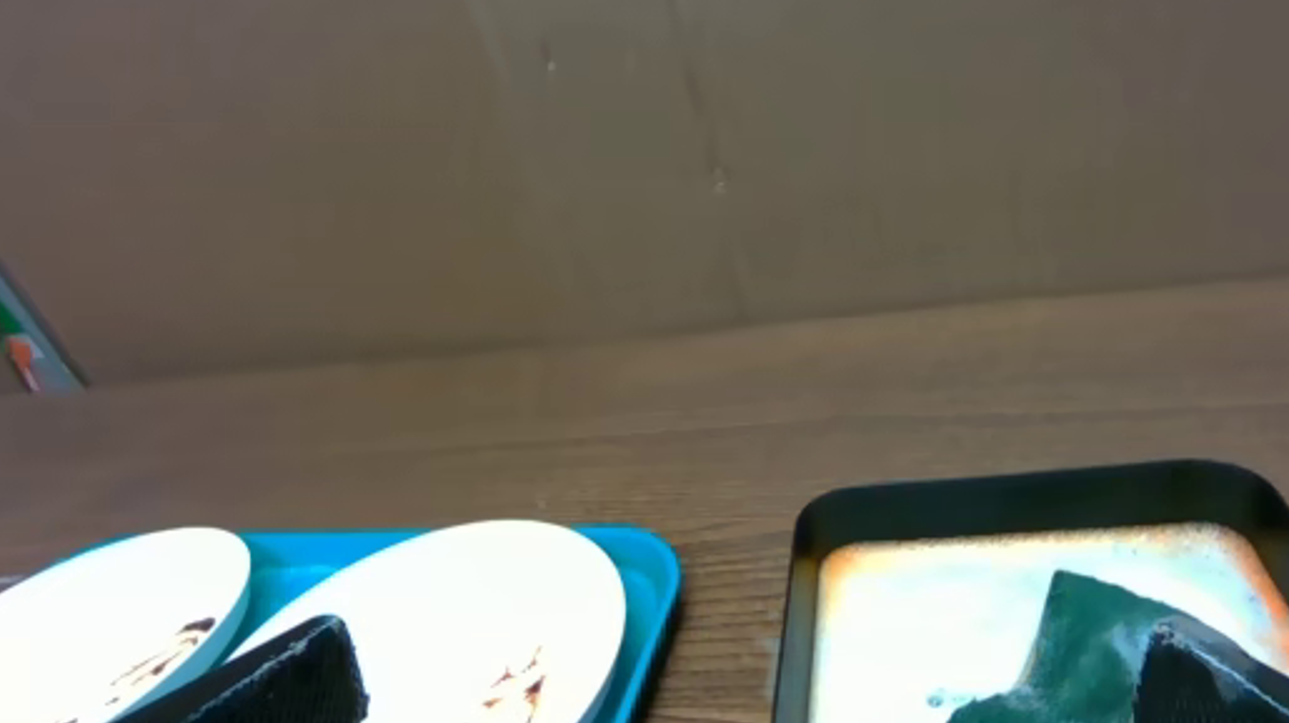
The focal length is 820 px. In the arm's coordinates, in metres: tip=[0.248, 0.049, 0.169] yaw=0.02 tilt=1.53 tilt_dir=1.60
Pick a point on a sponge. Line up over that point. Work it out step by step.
Sponge: pixel (1052, 694)
Spot straight below the gripper: below the image
Gap right in the image ≈ 0.070 m
Gap up in the image ≈ 0.115 m
Image right, in the arm's axes = (cos(yaw), sin(yaw)) = (cos(0.02), sin(0.02)) = (1.000, 0.020)
Image up, in the arm's axes = (-sin(yaw), cos(yaw)) = (-0.020, 1.000)
Move = gap right · image right + gap up · image up = 0.070 · (1.000, 0.020) + 0.115 · (-0.020, 1.000) = (0.068, 0.116) m
Target = tip + move = (0.248, 0.049) + (0.068, 0.116) = (0.316, 0.165) m
Length of the move = √(0.068² + 0.116²) = 0.134 m
Lined up to begin with (within 0.02 m)? 0.134 ≥ 0.02, so no
